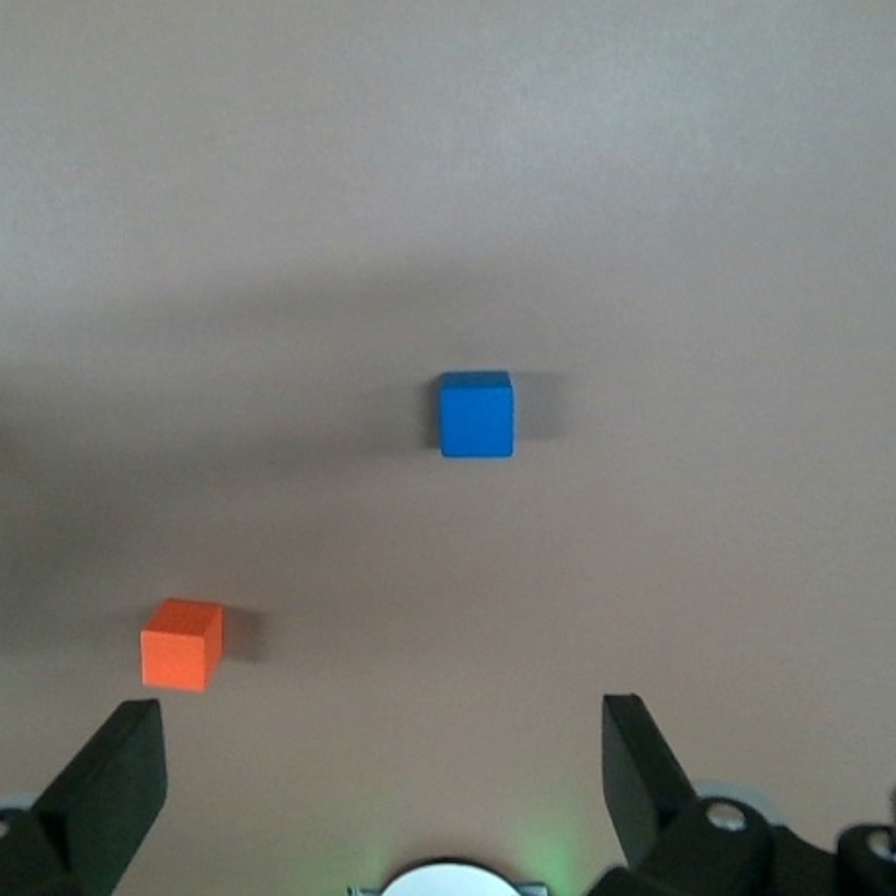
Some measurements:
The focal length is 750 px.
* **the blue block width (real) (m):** 0.049
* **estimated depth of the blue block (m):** 0.500
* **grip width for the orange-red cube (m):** 0.064
